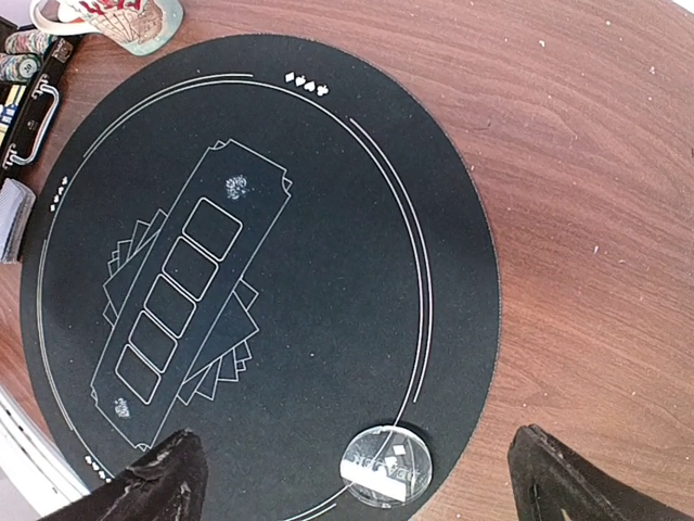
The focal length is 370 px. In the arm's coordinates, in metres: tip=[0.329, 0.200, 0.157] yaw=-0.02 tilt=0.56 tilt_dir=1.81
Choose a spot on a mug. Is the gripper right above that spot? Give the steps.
Mug: at (141, 26)
Going straight down, the gripper lands at: (392, 369)
Error right in the image: about -0.218 m
Error up in the image: about 0.300 m
Image right, in the arm's axes = (cos(yaw), sin(yaw)) = (cos(-0.02), sin(-0.02)) = (1.000, -0.020)
Image up, in the arm's axes = (-sin(yaw), cos(yaw)) = (0.020, 1.000)
Move = error right * image right + error up * image up = -0.218 * (1.000, -0.020) + 0.300 * (0.020, 1.000) = (-0.212, 0.304) m
Target = tip + move = (0.329, 0.200) + (-0.212, 0.304) = (0.117, 0.504) m
Length of the move = sqrt((-0.212)^2 + 0.304^2) = 0.371 m
Lined up (within 0.02 m)? 0.371 >= 0.02, so no
